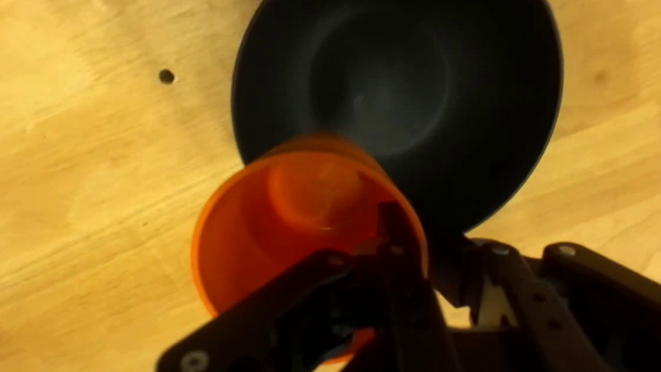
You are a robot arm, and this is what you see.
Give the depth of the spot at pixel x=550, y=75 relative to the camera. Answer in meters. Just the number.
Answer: 0.224
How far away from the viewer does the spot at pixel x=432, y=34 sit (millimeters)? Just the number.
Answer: 266
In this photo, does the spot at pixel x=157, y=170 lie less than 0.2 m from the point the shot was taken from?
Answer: No
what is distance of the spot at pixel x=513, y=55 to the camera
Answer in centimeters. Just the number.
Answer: 24.1
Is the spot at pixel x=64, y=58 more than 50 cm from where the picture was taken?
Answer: No
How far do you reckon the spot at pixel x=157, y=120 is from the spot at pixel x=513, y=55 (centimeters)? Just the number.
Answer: 22.3
